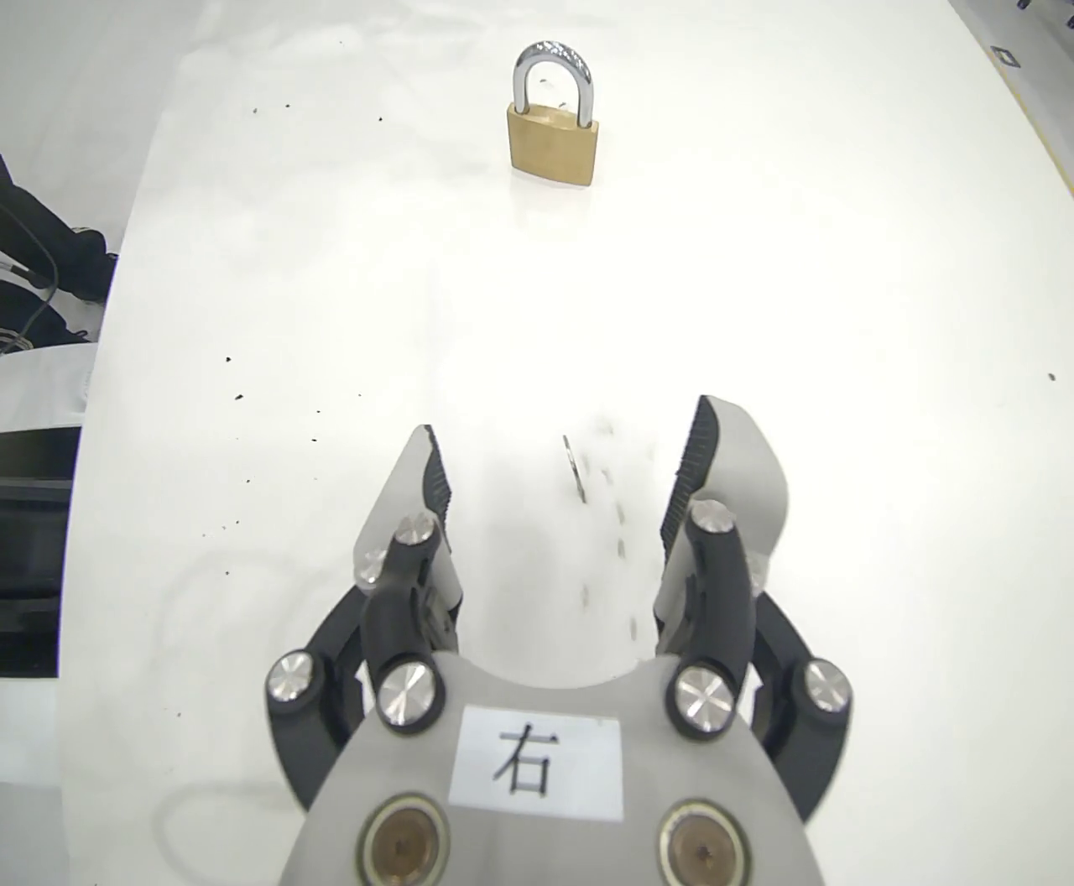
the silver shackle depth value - 16.1 cm
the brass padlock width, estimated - 4.1 cm
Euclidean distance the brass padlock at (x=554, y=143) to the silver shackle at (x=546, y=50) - 3.8 cm
